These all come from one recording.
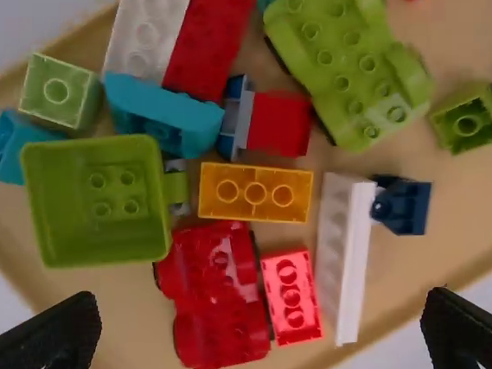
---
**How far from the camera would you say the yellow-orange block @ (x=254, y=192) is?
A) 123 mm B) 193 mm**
B

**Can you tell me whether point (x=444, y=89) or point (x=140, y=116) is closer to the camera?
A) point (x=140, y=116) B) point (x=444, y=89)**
A

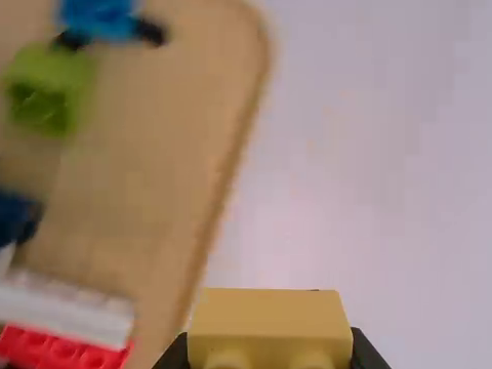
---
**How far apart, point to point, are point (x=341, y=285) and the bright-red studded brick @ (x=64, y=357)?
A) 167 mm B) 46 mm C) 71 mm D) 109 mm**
A

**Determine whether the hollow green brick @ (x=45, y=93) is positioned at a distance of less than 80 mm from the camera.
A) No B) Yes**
A

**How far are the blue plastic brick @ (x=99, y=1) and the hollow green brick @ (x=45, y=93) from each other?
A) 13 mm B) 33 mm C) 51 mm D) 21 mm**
C

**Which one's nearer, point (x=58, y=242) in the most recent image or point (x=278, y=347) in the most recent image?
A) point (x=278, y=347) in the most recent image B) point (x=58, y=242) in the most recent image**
A

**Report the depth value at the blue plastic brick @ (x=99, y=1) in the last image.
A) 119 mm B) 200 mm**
B

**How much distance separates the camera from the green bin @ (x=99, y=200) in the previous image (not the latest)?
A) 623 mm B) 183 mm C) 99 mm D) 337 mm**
B

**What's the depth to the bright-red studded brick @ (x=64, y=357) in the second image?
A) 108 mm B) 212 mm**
B

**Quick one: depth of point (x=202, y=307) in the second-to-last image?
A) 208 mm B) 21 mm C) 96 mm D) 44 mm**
A

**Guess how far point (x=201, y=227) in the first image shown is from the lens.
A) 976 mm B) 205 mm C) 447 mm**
B

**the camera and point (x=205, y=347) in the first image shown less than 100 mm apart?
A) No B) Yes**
A

